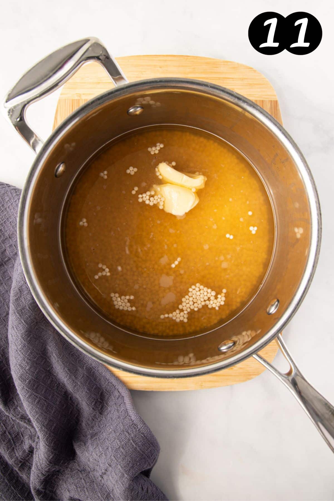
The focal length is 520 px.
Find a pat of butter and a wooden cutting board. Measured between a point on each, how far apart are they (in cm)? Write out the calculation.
Pat of butter: pixel (181, 177), depth ≈ 37.1 cm
Wooden cutting board: pixel (196, 70), depth ≈ 37.2 cm
Gap in the image plane ≈ 7.7 cm
Depth gap = 37.2 − 37.1 = 0.1 cm
Distance = √(gap in the image plane² + depth gap²) = √(7.7² + 0.1²) = 7.7 cm
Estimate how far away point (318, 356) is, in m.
0.429
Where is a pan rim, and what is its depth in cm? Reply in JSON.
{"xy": [245, 108], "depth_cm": 31.9}
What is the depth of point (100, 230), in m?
0.379
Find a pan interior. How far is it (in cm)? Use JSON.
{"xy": [203, 118], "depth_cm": 36.2}
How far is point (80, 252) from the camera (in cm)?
38.2
